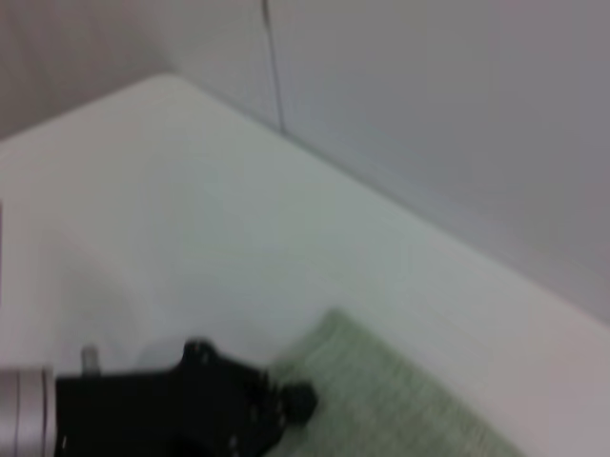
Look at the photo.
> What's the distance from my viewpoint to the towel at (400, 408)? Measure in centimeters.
35.2 centimeters
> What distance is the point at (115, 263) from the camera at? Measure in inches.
18.3 inches
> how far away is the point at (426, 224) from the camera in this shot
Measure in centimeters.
47.4 centimeters
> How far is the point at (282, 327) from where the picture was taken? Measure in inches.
15.7 inches
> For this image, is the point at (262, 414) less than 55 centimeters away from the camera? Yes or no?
yes
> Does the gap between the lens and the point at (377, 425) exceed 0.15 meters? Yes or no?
yes
